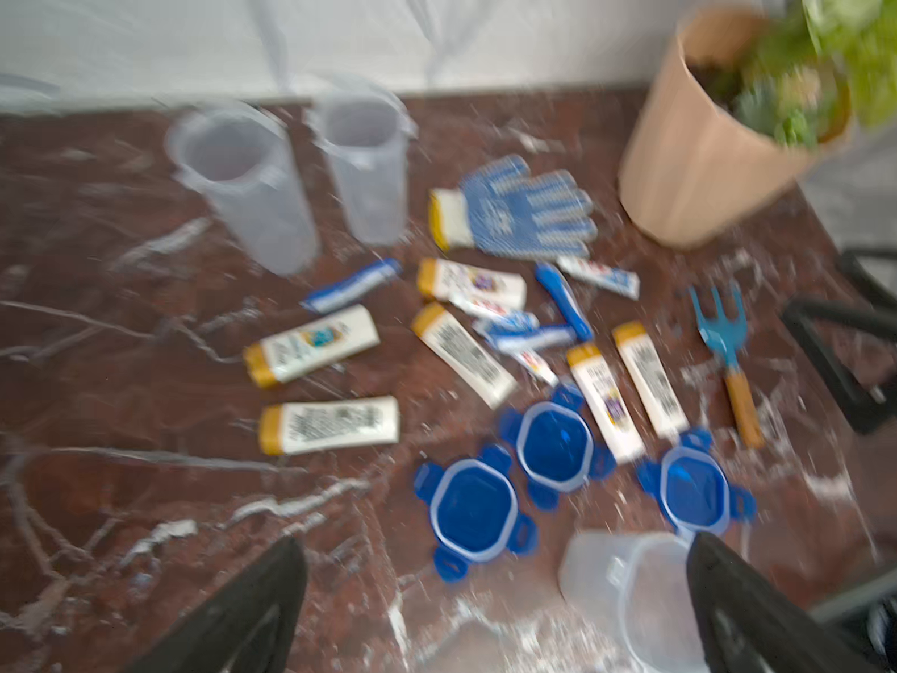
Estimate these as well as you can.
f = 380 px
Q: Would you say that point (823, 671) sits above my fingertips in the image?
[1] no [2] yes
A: 1
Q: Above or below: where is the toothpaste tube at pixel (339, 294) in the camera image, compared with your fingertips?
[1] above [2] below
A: 1
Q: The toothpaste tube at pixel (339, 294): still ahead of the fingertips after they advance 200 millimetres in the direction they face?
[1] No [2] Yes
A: 2
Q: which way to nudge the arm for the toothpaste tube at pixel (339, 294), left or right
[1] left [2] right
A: 1
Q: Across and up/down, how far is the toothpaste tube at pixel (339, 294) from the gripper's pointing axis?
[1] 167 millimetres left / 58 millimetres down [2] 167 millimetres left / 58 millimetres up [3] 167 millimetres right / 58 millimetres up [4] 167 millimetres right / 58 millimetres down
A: 1
